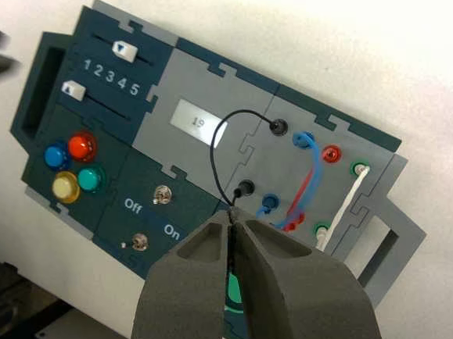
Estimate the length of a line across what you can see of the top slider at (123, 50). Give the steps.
Actual span ≈ 2.2 cm
Opposite edges: (113, 45), (136, 56)
Span in pixels = sqrt((136 - 113)^2 + (56 - 45)^2) = 25 px
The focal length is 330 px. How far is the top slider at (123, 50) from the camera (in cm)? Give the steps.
Depth = focal length * actual span / span in pixels = 330 * 2.2 / 25 = 29.0 cm
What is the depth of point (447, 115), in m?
0.30
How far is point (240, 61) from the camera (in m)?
0.36
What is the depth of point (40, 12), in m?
0.45
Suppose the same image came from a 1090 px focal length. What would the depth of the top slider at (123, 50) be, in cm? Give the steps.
Depth = focal length * actual span / span in pixels = 1090 * 2.2 / 25 = 95.9 cm
